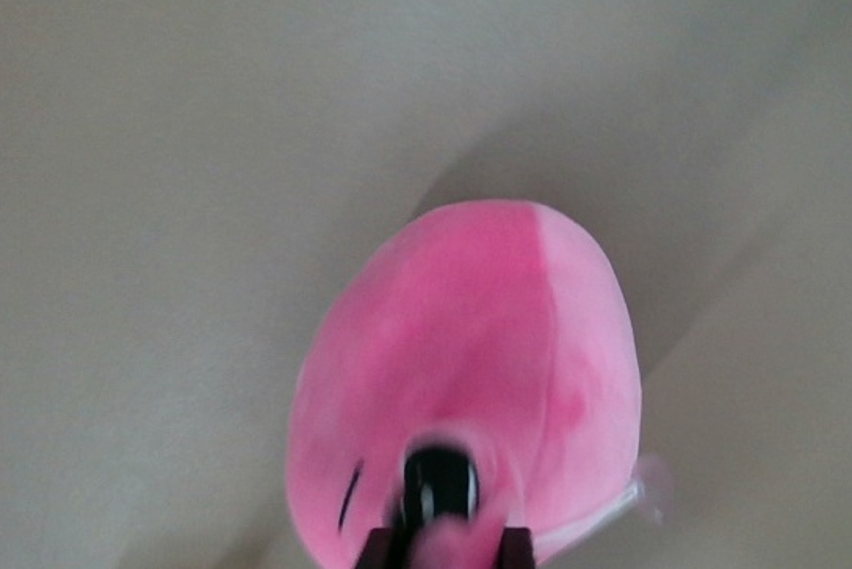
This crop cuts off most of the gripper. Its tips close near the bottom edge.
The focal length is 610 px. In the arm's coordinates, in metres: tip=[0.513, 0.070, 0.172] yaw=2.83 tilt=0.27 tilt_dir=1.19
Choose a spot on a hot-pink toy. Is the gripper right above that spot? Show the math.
Hot-pink toy: at (470, 395)
Spot straight below the gripper: (449, 560)
Offset right in the picture ≈ 0.004 m
Offset up in the picture ≈ 0.022 m
Picture right, in the arm's axes = (cos(yaw), sin(yaw)) = (cos(2.83), sin(2.83)) = (-0.952, 0.307)
Picture up, in the arm's axes = (-sin(yaw), cos(yaw)) = (-0.307, -0.952)
Move = offset right × picture right + offset up × picture up = 0.004 × (-0.952, 0.307) + 0.022 × (-0.307, -0.952) = (-0.011, -0.020) m
Goal = tip + move = (0.513, 0.070) + (-0.011, -0.020) = (0.502, 0.050) m
Distance to move = √((-0.011)² + (-0.020)²) = 0.023 m
Lined up (within 0.02 m)? 0.023 ≥ 0.02, so no
